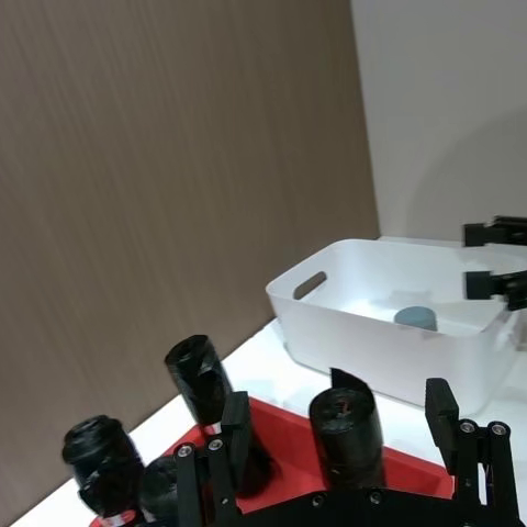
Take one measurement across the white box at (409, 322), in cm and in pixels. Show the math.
True size: about 30.7 cm
Edges: (272, 305), (519, 337)
Size in the image = sqrt((519 - 272)^2 + (337 - 305)^2) = 249 px
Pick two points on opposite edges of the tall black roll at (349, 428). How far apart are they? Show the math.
True size: about 4.1 cm
Edges: (314, 436), (379, 423)
Size in the image = sqrt((379 - 314)^2 + (436 - 423)^2) = 66 px
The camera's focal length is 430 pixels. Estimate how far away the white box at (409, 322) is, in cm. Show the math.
Depth = focal length * true size / size in the image = 430 * 30.7 / 249 = 53.0 cm
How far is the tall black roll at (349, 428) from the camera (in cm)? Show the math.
Depth = focal length * true size / size in the image = 430 * 4.1 / 66 = 26.7 cm
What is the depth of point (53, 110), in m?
0.431
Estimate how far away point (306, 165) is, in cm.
75.9
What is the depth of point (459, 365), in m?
0.425
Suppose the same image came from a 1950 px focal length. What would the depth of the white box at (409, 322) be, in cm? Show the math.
Depth = focal length * true size / size in the image = 1950 * 30.7 / 249 = 240.4 cm
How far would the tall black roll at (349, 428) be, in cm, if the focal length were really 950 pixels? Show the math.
Depth = focal length * true size / size in the image = 950 * 4.1 / 66 = 59.0 cm
